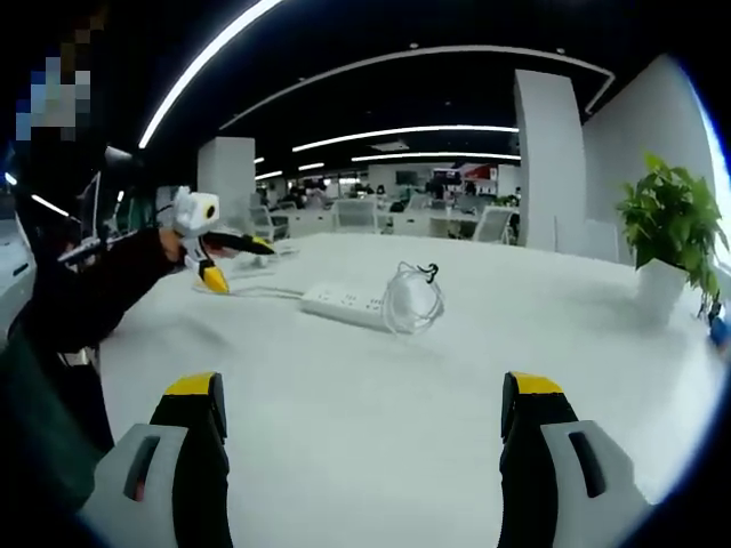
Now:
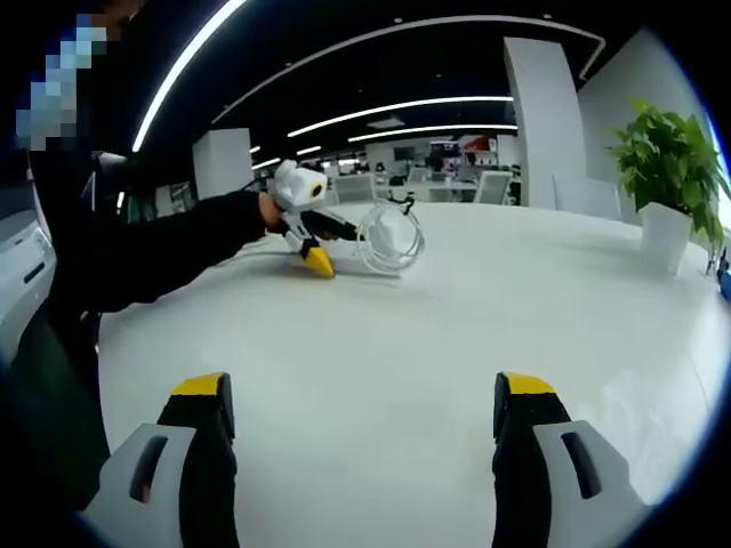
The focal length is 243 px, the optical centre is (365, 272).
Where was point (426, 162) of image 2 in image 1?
[426, 187]
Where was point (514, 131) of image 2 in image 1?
[517, 162]
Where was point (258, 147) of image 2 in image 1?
[262, 158]
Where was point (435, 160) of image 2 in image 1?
[436, 186]
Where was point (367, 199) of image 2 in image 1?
[368, 225]
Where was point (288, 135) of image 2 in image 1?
[292, 149]
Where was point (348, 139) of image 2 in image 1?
[352, 159]
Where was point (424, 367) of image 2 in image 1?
[438, 428]
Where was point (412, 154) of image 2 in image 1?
[414, 179]
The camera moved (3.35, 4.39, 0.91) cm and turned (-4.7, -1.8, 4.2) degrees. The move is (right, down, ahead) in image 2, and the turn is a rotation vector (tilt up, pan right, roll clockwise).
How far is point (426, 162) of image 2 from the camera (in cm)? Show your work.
Same point in image 1: (426, 187)
Lens distortion: too large to triangulate
Depth by eye ~ 478.8 cm
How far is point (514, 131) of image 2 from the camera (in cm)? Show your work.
Same point in image 1: (517, 162)
Lens distortion: too large to triangulate
Depth by eye ~ 407.4 cm
